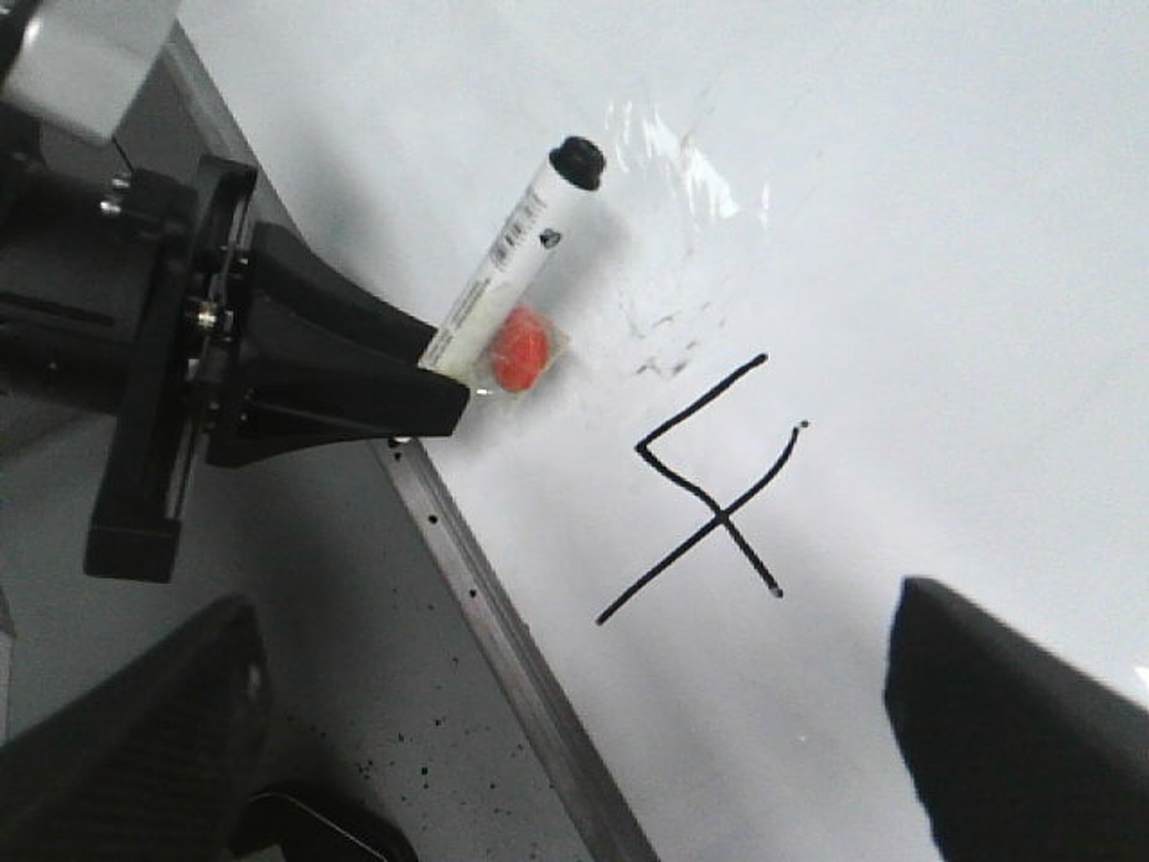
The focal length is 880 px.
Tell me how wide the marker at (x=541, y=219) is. 1.5 cm
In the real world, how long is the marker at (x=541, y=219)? 8.2 cm
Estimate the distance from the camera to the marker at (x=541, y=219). 24.1 cm
